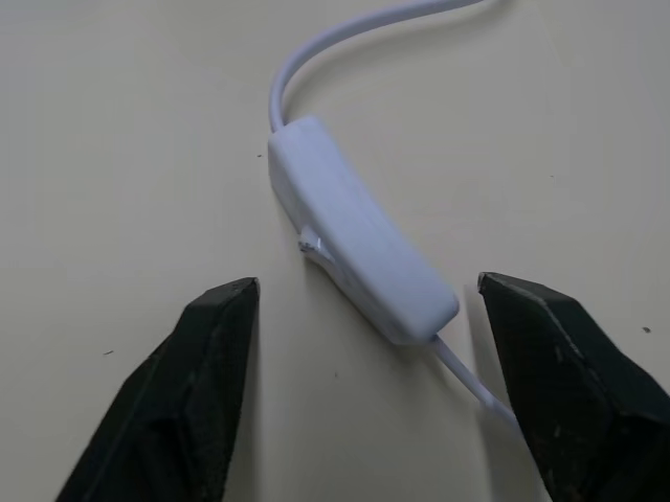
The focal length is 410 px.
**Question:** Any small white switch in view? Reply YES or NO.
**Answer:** YES.

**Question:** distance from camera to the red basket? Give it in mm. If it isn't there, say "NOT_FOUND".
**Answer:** NOT_FOUND

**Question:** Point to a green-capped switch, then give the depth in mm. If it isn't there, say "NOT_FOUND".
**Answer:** NOT_FOUND

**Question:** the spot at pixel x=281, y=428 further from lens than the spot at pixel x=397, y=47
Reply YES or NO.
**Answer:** NO.

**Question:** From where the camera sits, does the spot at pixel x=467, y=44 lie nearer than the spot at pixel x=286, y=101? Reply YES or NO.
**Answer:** NO.

